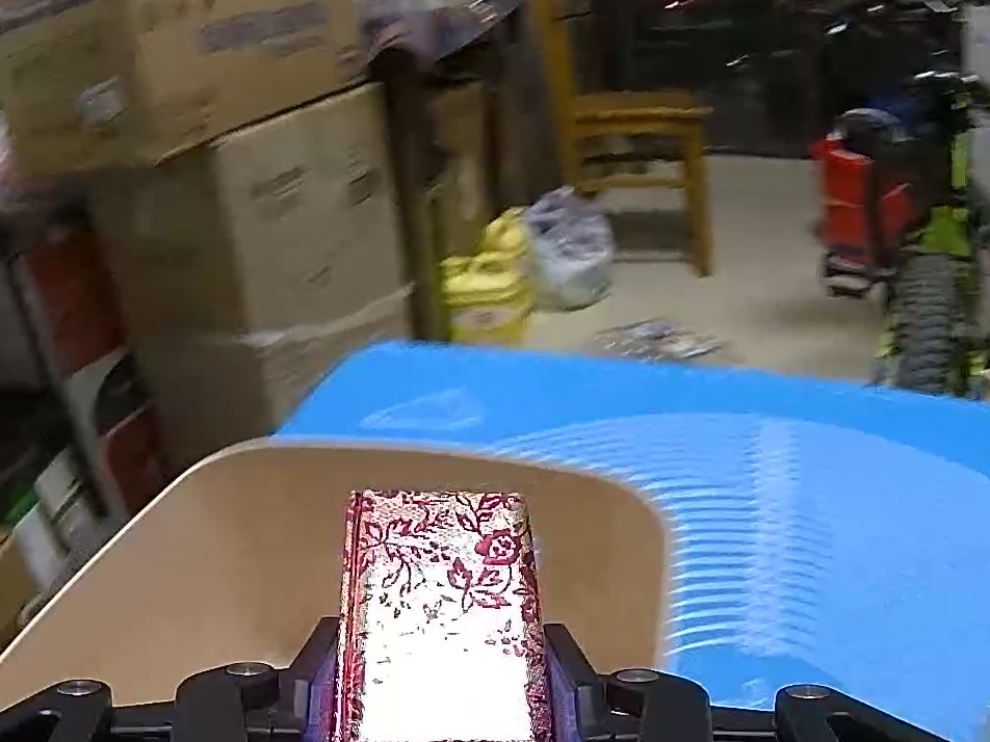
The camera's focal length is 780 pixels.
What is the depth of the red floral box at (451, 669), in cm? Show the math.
Physical size ≈ 3.2 cm
Endpoints: (339, 669), (546, 669)
Size in the image = 546 - 339 = 207 px
Distance = focal length × physical size / size in the image = 780 × 3.2 / 207 = 12.1 cm
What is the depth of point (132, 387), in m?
1.110
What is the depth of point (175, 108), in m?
0.752
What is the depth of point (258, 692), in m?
0.097
